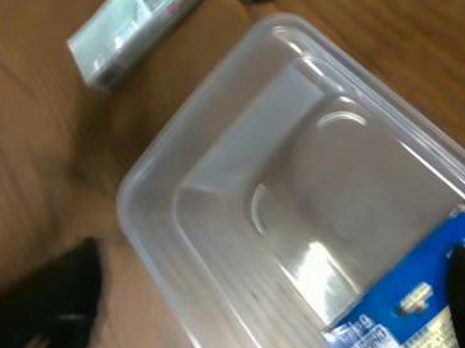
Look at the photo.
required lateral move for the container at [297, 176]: right
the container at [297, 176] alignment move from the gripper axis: right: 15 millimeters and down: 72 millimeters
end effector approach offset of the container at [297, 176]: 157 millimeters
